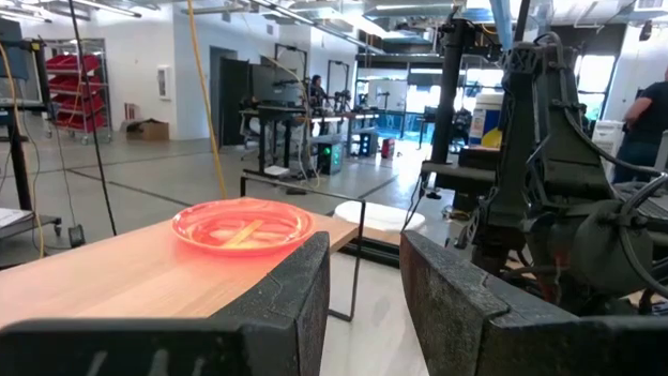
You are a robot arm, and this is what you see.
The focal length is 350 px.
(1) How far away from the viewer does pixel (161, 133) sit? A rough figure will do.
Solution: 5.73 metres
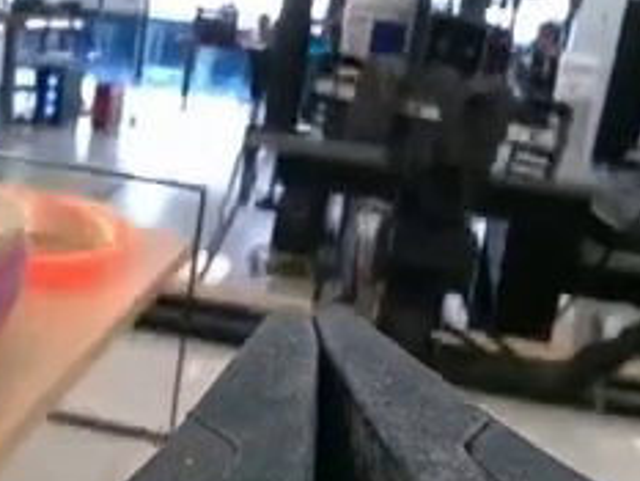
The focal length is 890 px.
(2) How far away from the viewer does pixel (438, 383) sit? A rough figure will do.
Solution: 0.09 metres
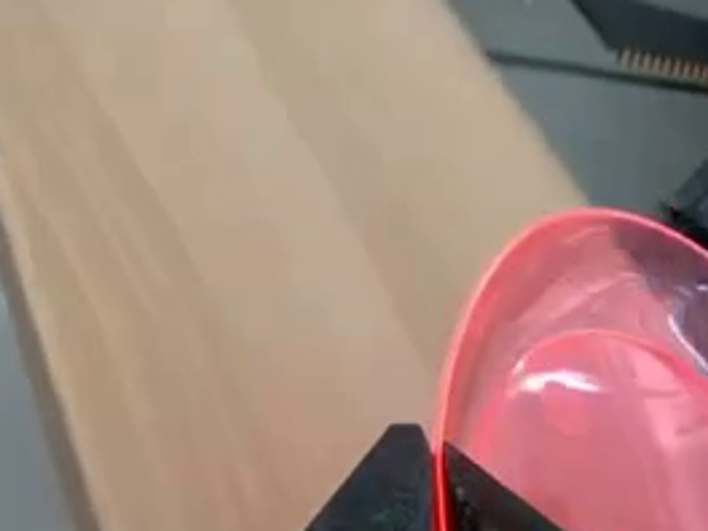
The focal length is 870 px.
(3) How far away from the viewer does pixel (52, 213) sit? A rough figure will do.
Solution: 0.18 metres
